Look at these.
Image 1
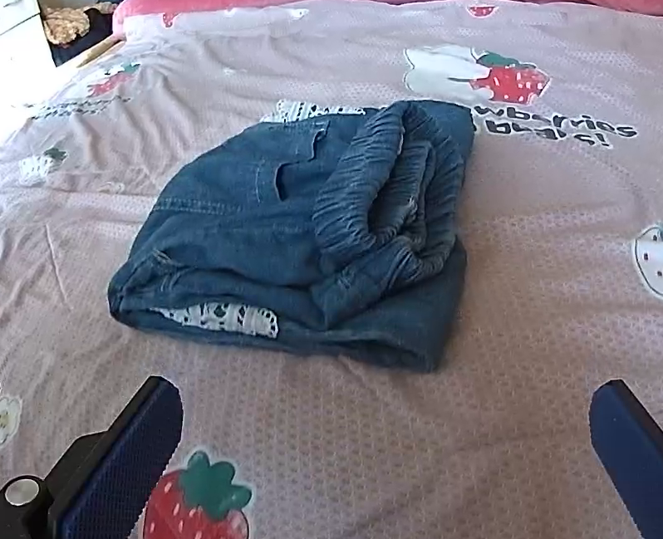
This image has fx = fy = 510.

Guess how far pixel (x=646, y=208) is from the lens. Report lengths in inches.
Pixel (x=646, y=208) lies at roughly 10.5 inches from the camera.
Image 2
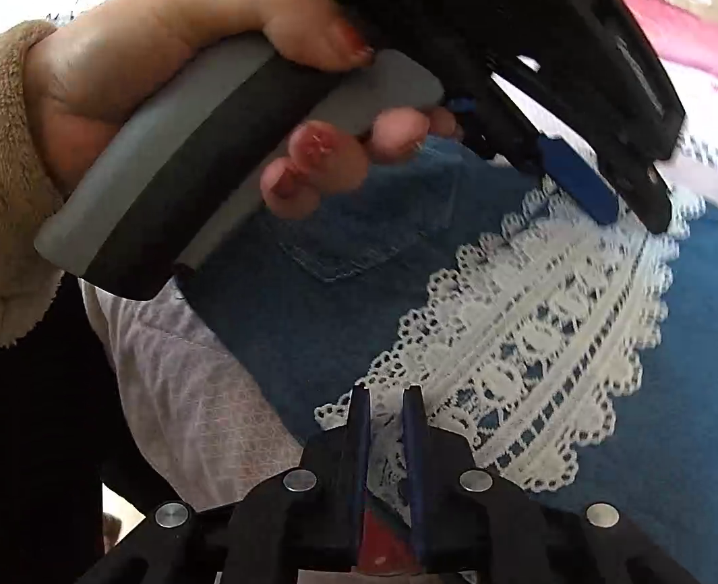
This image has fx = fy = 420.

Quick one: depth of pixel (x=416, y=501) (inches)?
Pixel (x=416, y=501) is at a depth of 3.0 inches.
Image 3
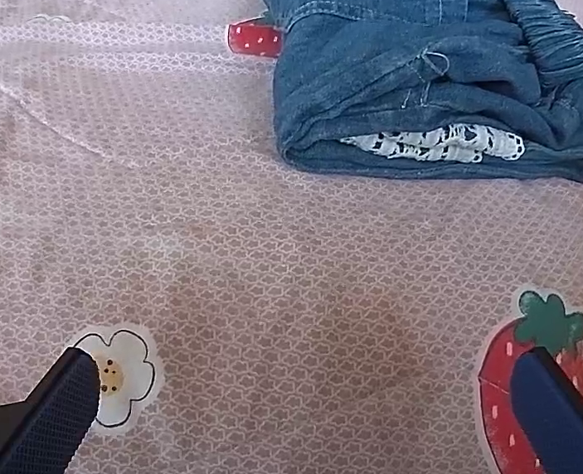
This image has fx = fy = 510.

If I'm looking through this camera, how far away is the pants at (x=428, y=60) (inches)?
From the look of it, the pants at (x=428, y=60) are 6.9 inches from the camera.
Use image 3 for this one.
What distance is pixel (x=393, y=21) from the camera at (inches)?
Pixel (x=393, y=21) lies at roughly 7.7 inches from the camera.
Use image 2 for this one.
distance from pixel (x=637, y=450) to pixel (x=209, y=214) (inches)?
A straight line from pixel (x=637, y=450) to pixel (x=209, y=214) would be 5.6 inches long.
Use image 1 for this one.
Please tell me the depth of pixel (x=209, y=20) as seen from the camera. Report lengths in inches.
Relative to the camera, pixel (x=209, y=20) sits at a depth of 31.5 inches.
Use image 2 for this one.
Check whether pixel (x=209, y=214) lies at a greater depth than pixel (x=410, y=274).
no
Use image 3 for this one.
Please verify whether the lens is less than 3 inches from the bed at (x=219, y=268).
no
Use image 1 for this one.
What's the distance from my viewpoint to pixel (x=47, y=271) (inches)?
The camera is separated from pixel (x=47, y=271) by 13.8 inches.
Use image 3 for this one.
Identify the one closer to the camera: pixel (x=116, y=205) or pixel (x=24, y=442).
Out of pixel (x=116, y=205) and pixel (x=24, y=442), closest to the camera is pixel (x=24, y=442).
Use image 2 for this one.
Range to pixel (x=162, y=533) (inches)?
From the look of it, pixel (x=162, y=533) is 2.4 inches from the camera.
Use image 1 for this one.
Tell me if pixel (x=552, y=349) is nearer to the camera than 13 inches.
yes
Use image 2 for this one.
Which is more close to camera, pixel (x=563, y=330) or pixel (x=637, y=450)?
Of pixel (x=563, y=330) and pixel (x=637, y=450), the one in front from the camera's view is pixel (x=637, y=450).
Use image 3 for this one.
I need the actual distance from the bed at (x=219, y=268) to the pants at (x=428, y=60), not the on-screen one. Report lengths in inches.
The Euclidean distance from the bed at (x=219, y=268) to the pants at (x=428, y=60) measures 4.1 inches.
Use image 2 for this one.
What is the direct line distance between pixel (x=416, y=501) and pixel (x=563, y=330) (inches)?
The estimated distance from pixel (x=563, y=330) to pixel (x=416, y=501) is 3.5 inches.
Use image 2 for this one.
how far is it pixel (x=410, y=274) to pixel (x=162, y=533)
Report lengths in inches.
The actual distance between pixel (x=410, y=274) and pixel (x=162, y=533) is close to 4.9 inches.
